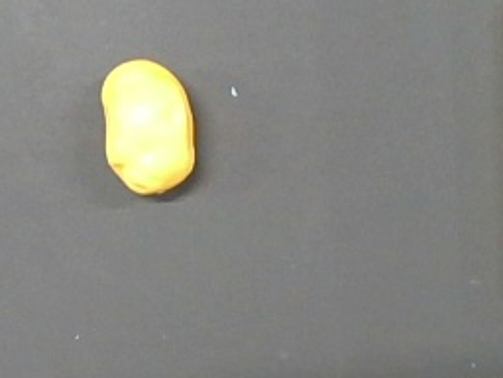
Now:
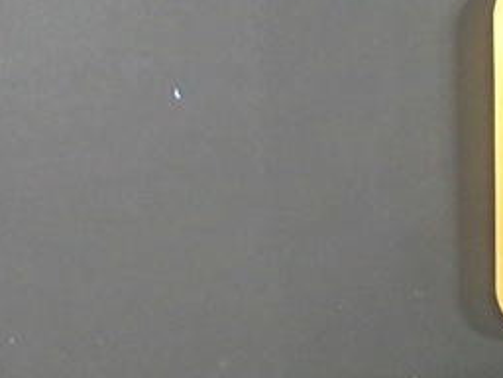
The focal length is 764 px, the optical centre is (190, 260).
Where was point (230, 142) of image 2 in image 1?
[288, 138]
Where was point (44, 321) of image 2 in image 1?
[108, 319]
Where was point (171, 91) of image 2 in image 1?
[228, 89]
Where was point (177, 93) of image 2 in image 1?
[234, 91]
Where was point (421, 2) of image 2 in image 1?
out of view
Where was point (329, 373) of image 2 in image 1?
[389, 362]
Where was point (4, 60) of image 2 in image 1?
[64, 63]
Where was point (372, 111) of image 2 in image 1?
[427, 102]
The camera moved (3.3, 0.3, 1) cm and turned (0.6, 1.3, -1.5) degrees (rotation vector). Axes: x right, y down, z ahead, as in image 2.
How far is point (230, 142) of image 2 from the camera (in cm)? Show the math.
In image 1: (288, 138)
Lens distortion: small
Without the rotation = (288, 138) rotated by (-0.6, -1.3, 1.5) degrees = (273, 149)
Parallax in x = 273 − 230 = 43 px
Pixels from centre = 273 − 190 = 83 px
Depth = (focal length × move right − pixels from centre × move ahead) ÷ parallax = (764 × 3.3 − 83 × 1) ÷ 43 = (2521.2 − 83) ÷ 43 = 2438.2 ÷ 43 = 56.7 cm
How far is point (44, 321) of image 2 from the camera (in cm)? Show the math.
In image 1: (108, 319)
Lens distortion: small
Without the rotation = (108, 319) rotated by (-0.6, -1.3, 1.5) degrees = (89, 325)
Parallax in x = 89 − 44 = 45 px
Pixels from centre = 89 − 190 = -101 px
Depth = (focal length × move right − pixels from centre × move ahead) ÷ parallax = (764 × 3.3 − (-101) × 1) ÷ 45 = (2521.2 − (-101)) ÷ 45 = 2622.2 ÷ 45 = 58.3 cm
